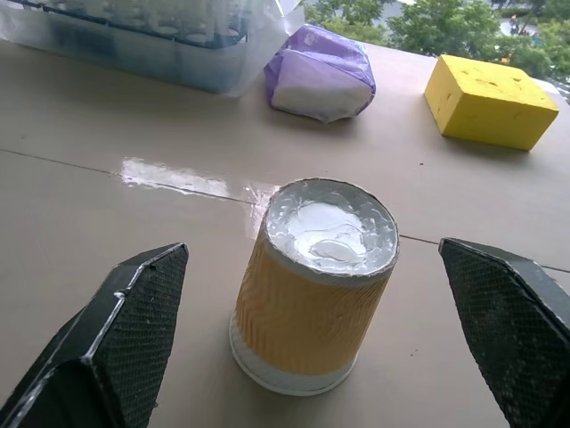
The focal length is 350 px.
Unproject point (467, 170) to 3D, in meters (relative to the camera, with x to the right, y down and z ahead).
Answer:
(0.172, -0.039, 0.320)

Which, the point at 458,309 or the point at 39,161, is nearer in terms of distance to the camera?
the point at 458,309

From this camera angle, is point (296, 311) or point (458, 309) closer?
point (458, 309)

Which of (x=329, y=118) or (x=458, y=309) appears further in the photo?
(x=329, y=118)

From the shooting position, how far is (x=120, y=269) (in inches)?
3.00

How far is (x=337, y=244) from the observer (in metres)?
0.128

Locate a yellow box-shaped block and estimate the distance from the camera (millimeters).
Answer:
(489, 100), 338 millimeters

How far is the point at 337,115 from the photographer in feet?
1.114

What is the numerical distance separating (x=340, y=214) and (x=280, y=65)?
0.240m

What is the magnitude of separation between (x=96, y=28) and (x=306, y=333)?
13.09 inches

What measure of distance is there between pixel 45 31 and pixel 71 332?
14.89 inches

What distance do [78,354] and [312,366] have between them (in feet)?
0.357

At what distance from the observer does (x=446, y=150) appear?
34.4cm

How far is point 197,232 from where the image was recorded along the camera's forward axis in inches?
8.64

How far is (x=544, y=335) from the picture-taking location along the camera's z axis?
0.062 metres

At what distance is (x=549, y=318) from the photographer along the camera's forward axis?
0.061m

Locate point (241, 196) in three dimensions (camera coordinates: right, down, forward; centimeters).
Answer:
(-2.7, -1.2, 24.9)

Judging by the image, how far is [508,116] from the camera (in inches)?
13.69
